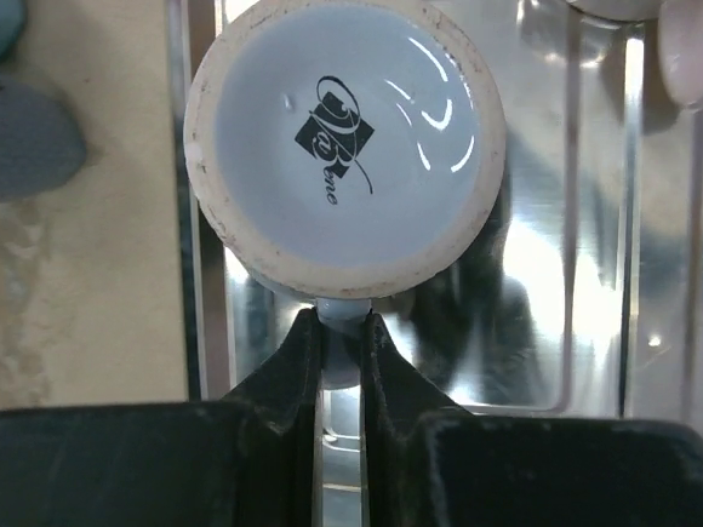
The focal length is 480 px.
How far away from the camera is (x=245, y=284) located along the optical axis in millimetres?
226

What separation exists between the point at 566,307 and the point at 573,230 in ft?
0.10

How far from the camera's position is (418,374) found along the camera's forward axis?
93mm

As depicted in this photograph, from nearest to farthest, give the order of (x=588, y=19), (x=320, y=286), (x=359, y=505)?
(x=320, y=286) → (x=588, y=19) → (x=359, y=505)

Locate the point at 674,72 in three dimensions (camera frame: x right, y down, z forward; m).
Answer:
(0.110, -0.065, 0.161)

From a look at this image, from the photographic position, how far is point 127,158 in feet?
0.78

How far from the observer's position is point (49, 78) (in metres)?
0.24

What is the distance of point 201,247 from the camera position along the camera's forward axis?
0.739ft

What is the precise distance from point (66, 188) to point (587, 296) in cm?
25.7

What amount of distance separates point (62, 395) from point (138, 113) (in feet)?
0.53

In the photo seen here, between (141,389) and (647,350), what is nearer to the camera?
(647,350)

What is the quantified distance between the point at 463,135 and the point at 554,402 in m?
0.14

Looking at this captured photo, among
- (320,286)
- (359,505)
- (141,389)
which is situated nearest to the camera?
(320,286)

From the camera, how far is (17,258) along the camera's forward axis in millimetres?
261

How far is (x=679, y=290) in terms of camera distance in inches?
7.18

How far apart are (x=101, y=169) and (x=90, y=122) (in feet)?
0.08

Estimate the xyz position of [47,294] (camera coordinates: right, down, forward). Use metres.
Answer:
(-0.167, 0.017, 0.258)

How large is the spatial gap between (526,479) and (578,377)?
0.19 meters

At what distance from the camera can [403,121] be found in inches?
3.96

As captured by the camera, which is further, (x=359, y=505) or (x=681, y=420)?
(x=359, y=505)

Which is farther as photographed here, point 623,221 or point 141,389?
point 141,389

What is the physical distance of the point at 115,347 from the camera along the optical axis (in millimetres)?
251

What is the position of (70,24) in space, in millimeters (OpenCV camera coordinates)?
(-141, -120, 236)
